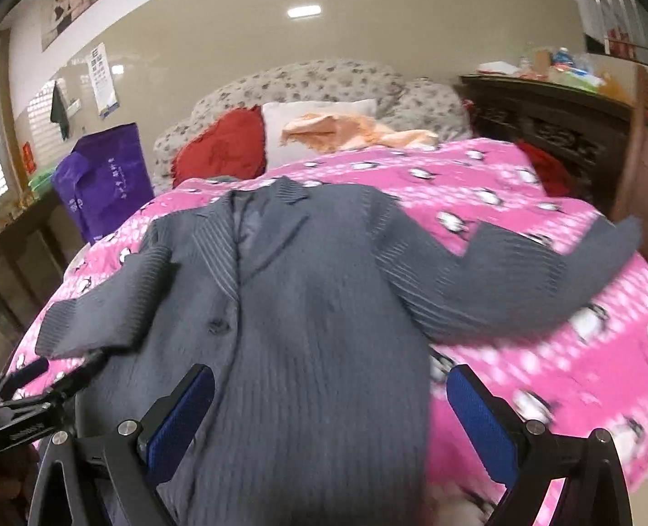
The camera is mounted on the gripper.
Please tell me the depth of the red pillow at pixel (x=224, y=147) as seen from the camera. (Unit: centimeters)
91.1 centimeters
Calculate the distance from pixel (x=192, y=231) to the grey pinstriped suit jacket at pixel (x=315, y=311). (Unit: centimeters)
27.1 centimeters
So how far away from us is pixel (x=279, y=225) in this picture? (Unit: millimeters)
391 millimeters
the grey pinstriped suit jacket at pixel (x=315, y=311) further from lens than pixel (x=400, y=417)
yes
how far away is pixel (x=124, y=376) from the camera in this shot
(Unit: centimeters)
24.3 centimeters
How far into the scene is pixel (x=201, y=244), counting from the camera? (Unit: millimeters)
400 millimeters
